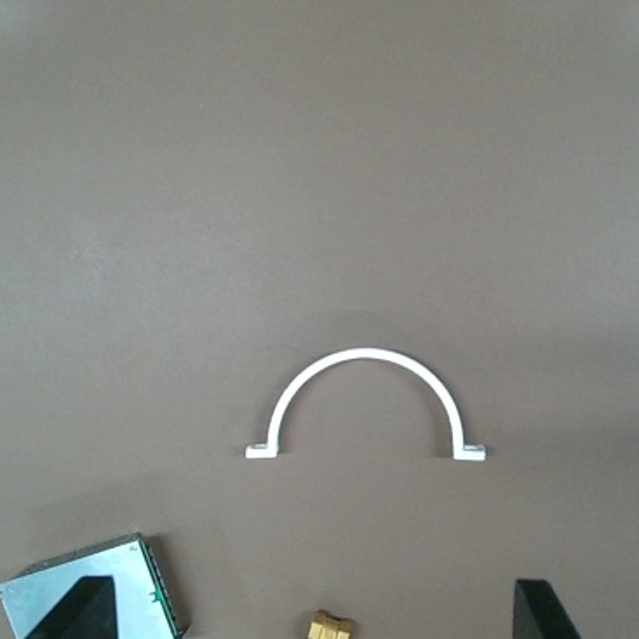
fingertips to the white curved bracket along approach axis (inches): 15.5
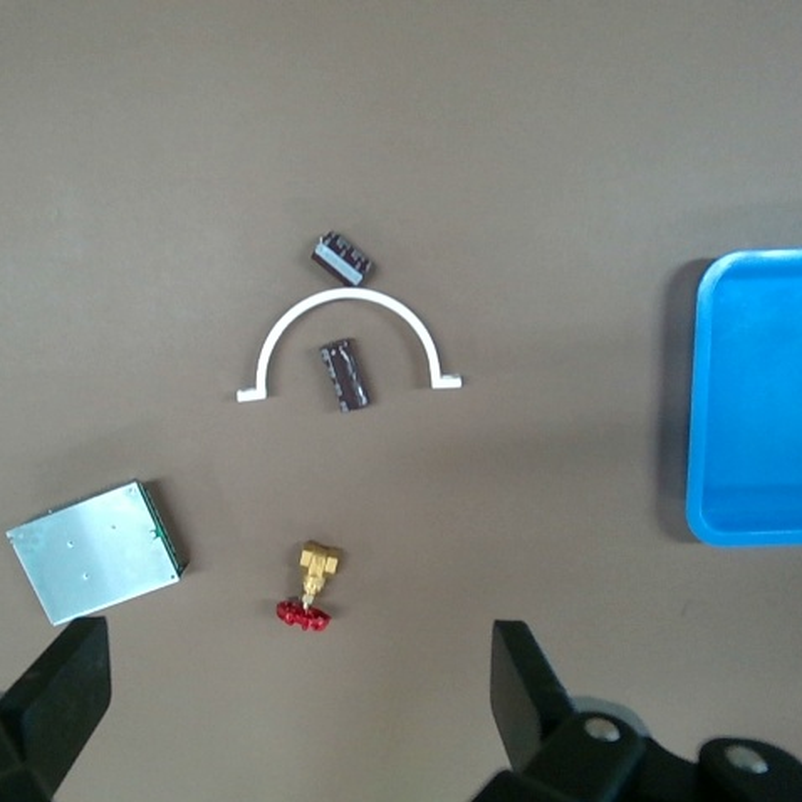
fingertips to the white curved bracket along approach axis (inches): 16.4
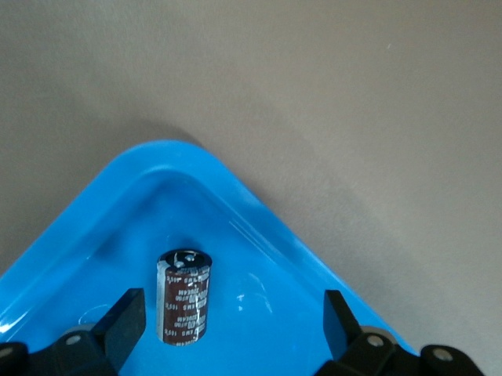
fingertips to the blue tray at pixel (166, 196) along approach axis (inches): 0.6
